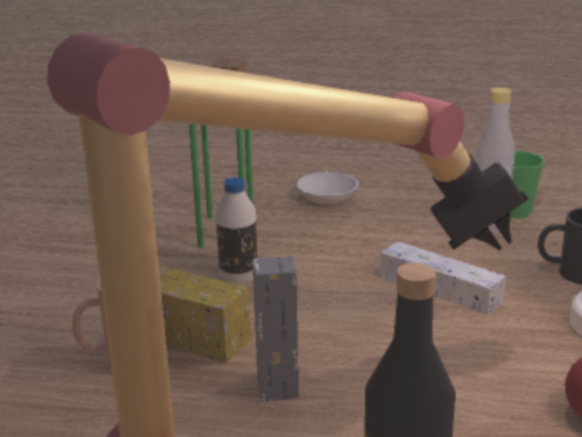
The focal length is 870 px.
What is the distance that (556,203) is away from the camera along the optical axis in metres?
1.524

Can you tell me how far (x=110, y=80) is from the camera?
0.576m

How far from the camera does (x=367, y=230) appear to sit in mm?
1443

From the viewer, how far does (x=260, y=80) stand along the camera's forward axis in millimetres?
716

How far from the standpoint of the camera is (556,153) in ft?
5.731

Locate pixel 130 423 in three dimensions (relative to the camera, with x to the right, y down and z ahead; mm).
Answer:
(-133, 170, 714)

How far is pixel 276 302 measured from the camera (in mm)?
970

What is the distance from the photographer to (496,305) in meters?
1.209

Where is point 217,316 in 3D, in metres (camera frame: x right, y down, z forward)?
(-0.091, 0.121, 1.073)

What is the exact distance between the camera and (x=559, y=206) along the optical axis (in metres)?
1.512
